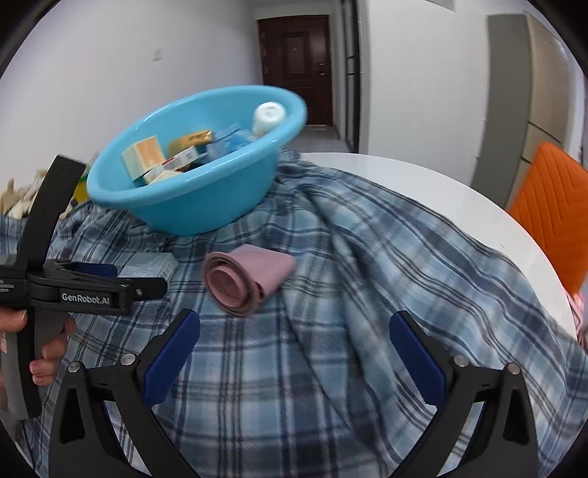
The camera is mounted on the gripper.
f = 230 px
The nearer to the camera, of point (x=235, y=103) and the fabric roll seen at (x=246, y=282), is the fabric roll seen at (x=246, y=282).
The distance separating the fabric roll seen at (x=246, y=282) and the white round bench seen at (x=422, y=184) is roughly 36.3cm.
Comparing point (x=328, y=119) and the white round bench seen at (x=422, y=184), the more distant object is point (x=328, y=119).
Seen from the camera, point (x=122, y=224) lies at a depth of 28.2cm.
